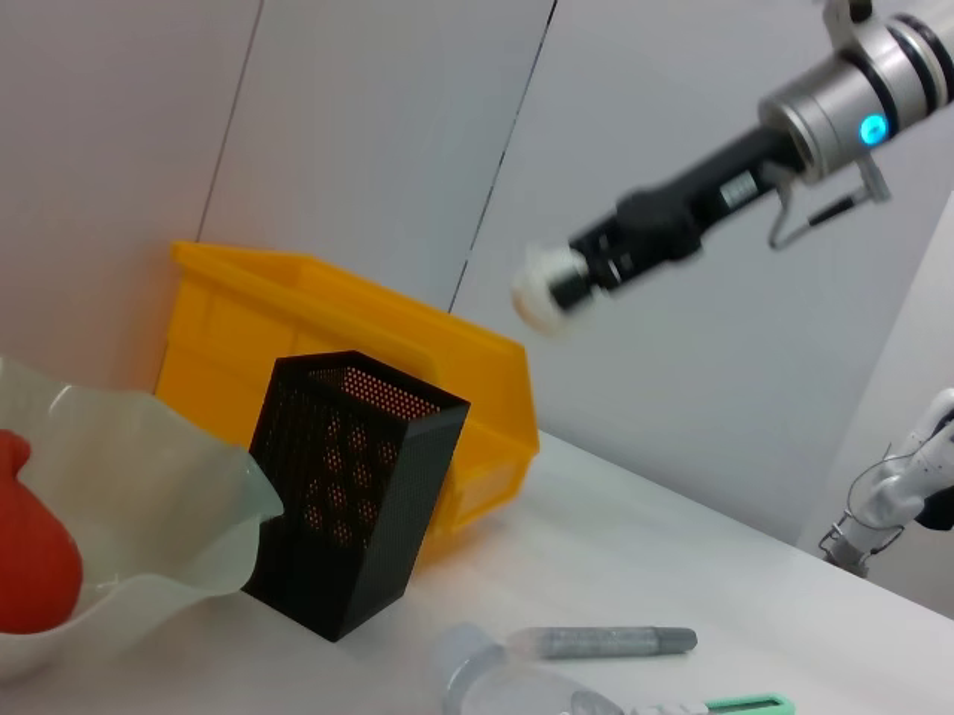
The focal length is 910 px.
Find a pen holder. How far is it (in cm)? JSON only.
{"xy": [349, 508], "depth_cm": 39.8}
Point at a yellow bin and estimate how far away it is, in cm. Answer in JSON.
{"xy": [300, 321], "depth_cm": 50.7}
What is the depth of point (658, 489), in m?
0.837
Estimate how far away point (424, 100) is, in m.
0.744
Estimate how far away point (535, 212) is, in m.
0.900
